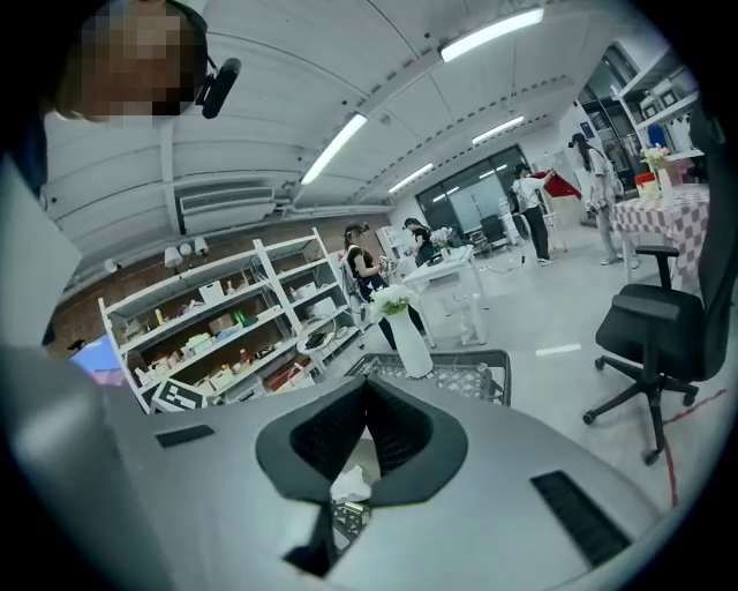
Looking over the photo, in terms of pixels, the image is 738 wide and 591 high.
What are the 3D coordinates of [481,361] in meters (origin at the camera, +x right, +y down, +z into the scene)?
(0.351, 0.222, 0.473)

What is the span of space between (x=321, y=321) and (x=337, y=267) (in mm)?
958

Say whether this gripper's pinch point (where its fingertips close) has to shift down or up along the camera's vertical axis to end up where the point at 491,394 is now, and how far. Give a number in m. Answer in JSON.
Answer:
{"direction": "down", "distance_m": 0.211}

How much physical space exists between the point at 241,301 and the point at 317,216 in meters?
2.243

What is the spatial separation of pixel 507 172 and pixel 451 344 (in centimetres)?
473.5

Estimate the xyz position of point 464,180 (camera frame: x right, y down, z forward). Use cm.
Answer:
(254.7, -297.9, 391.8)

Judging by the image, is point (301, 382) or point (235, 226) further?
point (235, 226)

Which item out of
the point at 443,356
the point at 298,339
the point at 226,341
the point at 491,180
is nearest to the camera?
the point at 443,356

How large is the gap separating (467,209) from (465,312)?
11.581 feet

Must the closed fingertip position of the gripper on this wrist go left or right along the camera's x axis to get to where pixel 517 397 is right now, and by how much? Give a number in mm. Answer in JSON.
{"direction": "right", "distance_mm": 932}

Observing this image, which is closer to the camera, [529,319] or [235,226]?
[529,319]

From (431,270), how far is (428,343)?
2.865ft

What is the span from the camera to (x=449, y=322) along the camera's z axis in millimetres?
2066

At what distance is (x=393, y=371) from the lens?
0.653m

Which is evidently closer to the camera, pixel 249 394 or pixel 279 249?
pixel 249 394

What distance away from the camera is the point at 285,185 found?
2.016m

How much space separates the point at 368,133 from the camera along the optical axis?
2.118m

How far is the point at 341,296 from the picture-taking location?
2.873 meters

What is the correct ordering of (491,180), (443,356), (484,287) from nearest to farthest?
(443,356) < (484,287) < (491,180)

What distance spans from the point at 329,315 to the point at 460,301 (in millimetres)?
1973

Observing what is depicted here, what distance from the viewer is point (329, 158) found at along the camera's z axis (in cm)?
187.6

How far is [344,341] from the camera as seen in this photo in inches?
101.95

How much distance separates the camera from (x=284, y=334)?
2.592 metres

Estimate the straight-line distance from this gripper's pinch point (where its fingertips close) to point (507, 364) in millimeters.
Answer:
519

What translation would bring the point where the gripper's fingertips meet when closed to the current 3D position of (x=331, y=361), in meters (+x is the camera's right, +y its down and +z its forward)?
(-0.558, 0.998, 2.355)

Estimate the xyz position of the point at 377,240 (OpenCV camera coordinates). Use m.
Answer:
(0.235, -1.474, 4.981)

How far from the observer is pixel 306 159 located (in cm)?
217.8
